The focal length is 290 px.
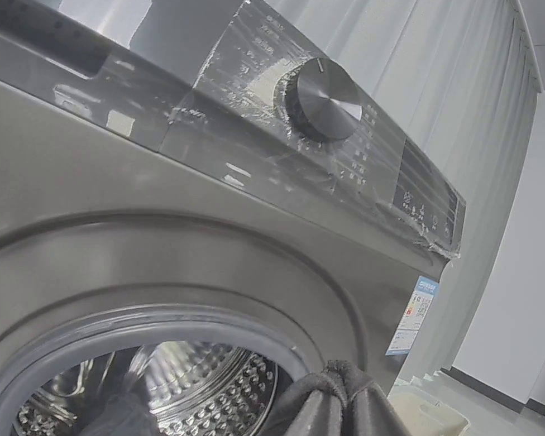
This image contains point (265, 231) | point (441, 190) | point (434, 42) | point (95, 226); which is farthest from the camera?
point (434, 42)

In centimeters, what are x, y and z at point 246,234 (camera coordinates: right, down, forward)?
(-1.8, 1.1, 20.0)

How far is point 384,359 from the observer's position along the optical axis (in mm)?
317

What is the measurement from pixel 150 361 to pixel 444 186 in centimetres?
53.5

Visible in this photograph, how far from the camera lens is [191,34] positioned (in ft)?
0.47

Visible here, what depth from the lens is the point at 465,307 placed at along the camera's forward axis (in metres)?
1.74

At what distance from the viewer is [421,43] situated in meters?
0.95

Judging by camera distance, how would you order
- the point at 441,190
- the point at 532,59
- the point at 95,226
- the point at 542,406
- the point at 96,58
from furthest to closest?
1. the point at 532,59
2. the point at 542,406
3. the point at 441,190
4. the point at 95,226
5. the point at 96,58

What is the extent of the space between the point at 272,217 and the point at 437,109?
121.5cm

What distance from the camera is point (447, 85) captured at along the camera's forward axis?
108.4 centimetres

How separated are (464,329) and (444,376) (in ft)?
1.47

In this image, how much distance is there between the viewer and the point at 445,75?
3.492 ft

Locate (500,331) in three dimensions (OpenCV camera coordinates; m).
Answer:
(1.720, 0.889, 1.693)

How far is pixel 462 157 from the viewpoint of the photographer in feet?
4.17

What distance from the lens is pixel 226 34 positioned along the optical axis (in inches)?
6.12

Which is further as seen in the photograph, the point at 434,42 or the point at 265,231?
the point at 434,42

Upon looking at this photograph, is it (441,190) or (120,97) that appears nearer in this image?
(120,97)

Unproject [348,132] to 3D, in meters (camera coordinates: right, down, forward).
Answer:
(0.051, -0.060, 0.193)

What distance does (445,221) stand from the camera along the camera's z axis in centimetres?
31.0

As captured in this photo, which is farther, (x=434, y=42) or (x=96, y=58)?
(x=434, y=42)

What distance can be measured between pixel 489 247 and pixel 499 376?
1.04 metres

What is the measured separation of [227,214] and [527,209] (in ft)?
8.57

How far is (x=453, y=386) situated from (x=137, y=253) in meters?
2.49
